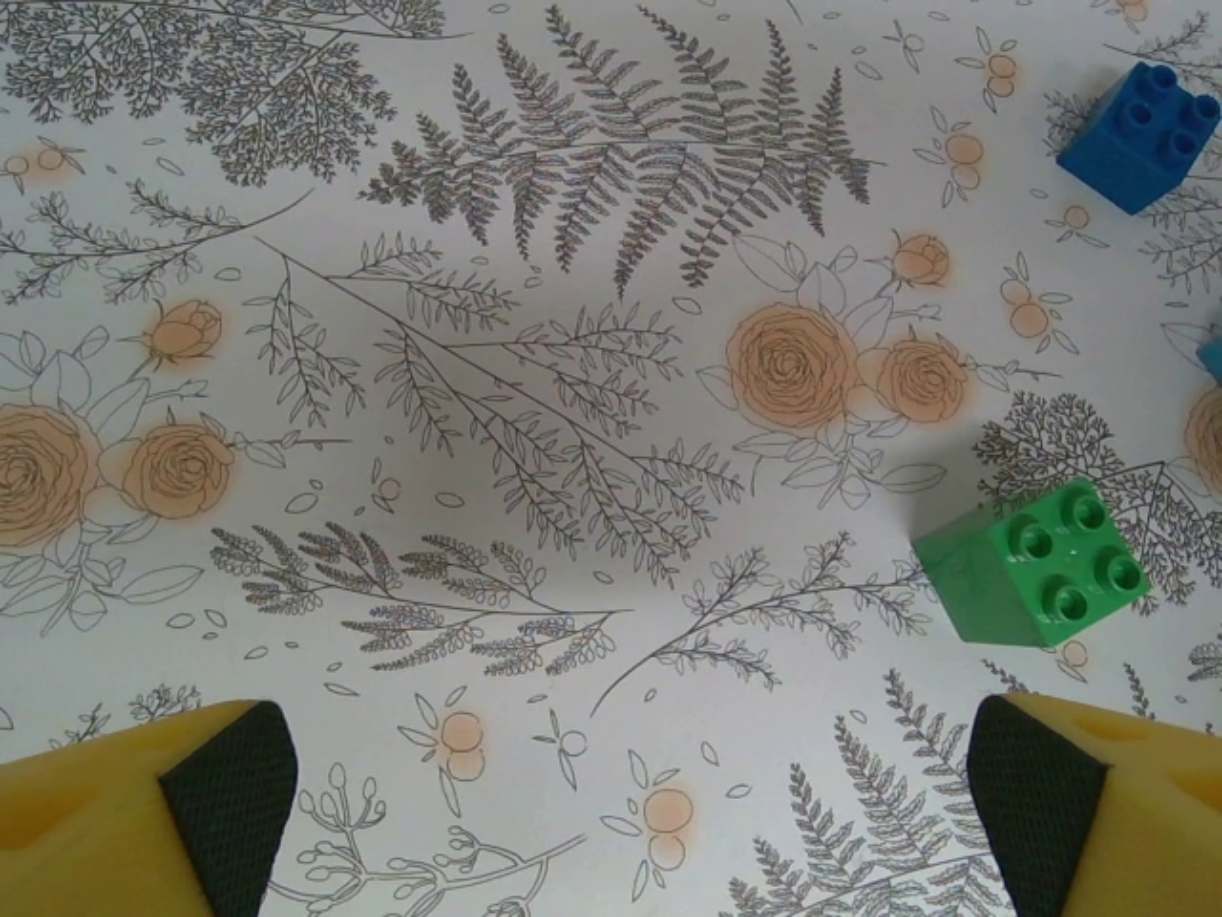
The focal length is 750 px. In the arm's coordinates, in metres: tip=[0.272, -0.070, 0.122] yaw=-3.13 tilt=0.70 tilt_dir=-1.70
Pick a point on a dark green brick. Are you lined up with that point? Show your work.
Dark green brick: pixel (1032, 564)
Where the gripper would land, going straight down: (582, 683)
Offset right in the picture ≈ 0.105 m
Offset up in the picture ≈ 0.028 m
Picture right, in the arm's axes = (cos(yaw), sin(yaw)) = (cos(-3.13), sin(-3.13)) = (-1.000, -0.012)
Picture up, in the arm's axes = (-sin(yaw), cos(yaw)) = (0.012, -1.000)
Move = offset right × picture right + offset up × picture up = 0.105 × (-1.000, -0.012) + 0.028 × (0.012, -1.000) = (-0.105, -0.029) m
New position = tip + move = (0.272, -0.070) + (-0.105, -0.029) = (0.167, -0.099) m
Length of the move = √((-0.105)² + (-0.029)²) = 0.109 m
Lined up (within 0.02 m)? 0.109 ≥ 0.02, so no
